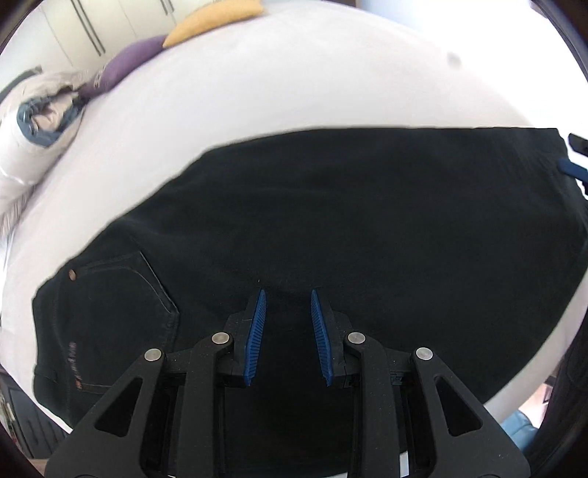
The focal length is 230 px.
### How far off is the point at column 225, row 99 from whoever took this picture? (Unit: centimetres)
That's 32.9 cm.

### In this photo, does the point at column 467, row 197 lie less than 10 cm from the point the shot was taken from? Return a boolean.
False

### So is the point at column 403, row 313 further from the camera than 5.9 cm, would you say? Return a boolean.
True

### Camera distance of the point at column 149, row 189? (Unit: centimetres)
It's 27.0 cm away.

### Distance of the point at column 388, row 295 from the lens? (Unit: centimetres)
Maybe 14.7 cm.

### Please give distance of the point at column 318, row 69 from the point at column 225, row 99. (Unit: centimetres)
Somewhere around 17.4 cm.

